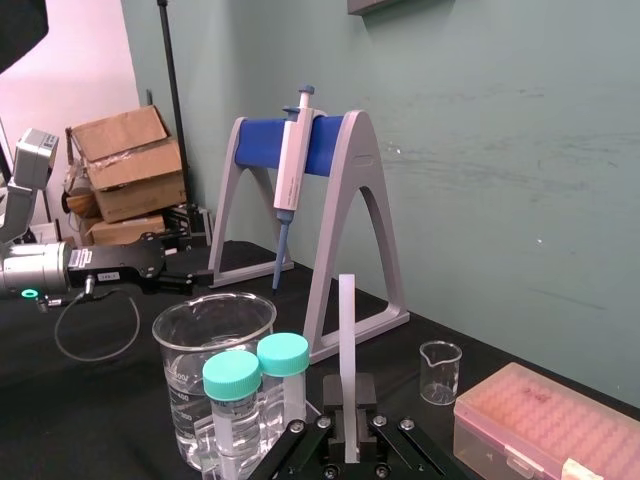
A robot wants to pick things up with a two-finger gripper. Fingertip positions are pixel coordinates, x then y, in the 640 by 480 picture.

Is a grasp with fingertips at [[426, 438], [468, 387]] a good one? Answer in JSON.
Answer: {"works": false, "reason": "finger_hits_object"}

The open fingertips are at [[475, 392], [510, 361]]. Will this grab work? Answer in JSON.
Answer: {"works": false, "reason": "misses"}

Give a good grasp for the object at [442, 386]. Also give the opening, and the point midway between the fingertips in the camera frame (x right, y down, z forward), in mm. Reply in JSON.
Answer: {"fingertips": [[407, 373], [471, 383]], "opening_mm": 60, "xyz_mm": [112, 129, 382]}

